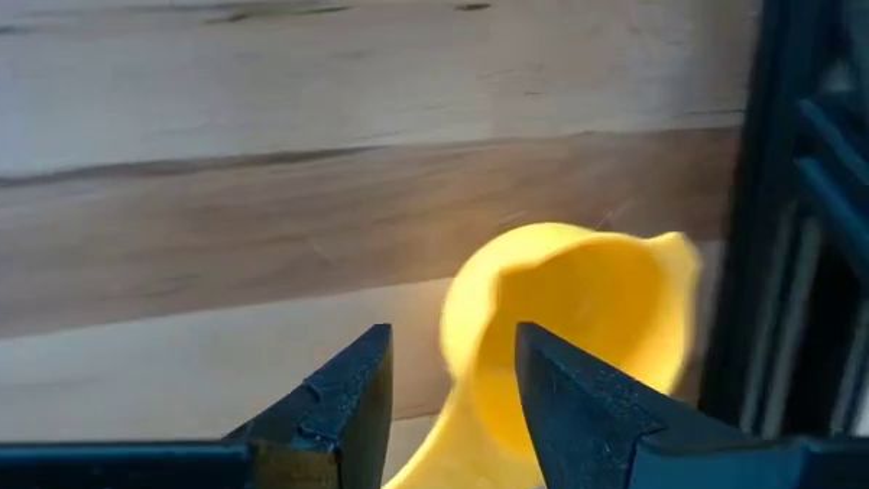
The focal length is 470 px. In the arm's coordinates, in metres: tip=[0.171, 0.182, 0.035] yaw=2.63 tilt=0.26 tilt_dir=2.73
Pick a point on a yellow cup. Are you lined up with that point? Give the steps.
Yellow cup: at (566, 277)
Going straight down, the gripper lands at: (407, 267)
Error right in the picture ~ 0.050 m
Error up in the picture ~ -0.002 m
Picture right, in the arm's axes = (cos(yaw), sin(yaw)) = (cos(2.63), sin(2.63)) = (-0.872, 0.490)
Picture up, in the arm's axes = (-sin(yaw), cos(yaw)) = (-0.490, -0.872)
Move = error right * picture right + error up * picture up = 0.050 * (-0.872, 0.490) + (-0.002) * (-0.490, -0.872) = (-0.043, 0.026) m
Target = tip + move = (0.171, 0.182) + (-0.043, 0.026) = (0.128, 0.208) m
Distance to move = sqrt((-0.043)**2 + 0.026**2) = 0.050 m
Lined up (within 0.02 m)? 0.050 >= 0.02, so no
